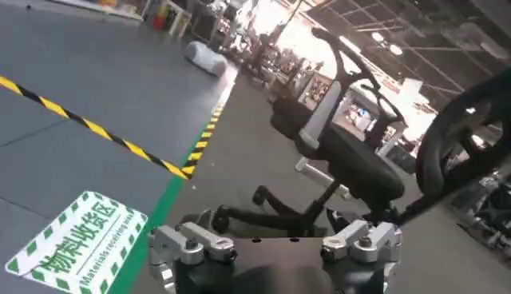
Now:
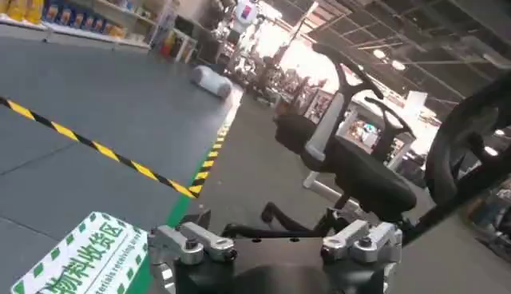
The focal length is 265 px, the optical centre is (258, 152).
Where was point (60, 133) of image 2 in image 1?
[48, 109]
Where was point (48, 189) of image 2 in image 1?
[38, 168]
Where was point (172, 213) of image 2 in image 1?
[165, 194]
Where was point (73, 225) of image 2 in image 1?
[65, 204]
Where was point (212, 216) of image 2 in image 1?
[205, 197]
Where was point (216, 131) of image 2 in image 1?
[210, 111]
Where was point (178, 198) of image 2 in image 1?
[171, 179]
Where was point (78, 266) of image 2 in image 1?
[72, 245]
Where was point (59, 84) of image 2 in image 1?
[46, 56]
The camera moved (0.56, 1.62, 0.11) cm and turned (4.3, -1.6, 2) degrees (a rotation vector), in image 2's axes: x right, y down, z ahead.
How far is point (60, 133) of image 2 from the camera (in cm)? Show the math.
Match in image 1: (48, 109)
Lens distortion: small
Corrected for the turn = (48, 109) rotated by (-4.3, 1.6, -2) degrees = (60, 137)
Parallax in y = 137 - 133 = 4 px, too small to triangulate
Estimated depth ≈ 110.7 cm
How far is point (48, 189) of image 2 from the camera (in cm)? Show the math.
Match in image 1: (38, 168)
Lens distortion: small
Corrected for the turn = (38, 168) rotated by (-4.3, 1.6, -2) degrees = (49, 195)
Parallax in y = 195 - 189 = 6 px, too small to triangulate
Estimated depth ≈ 80.9 cm
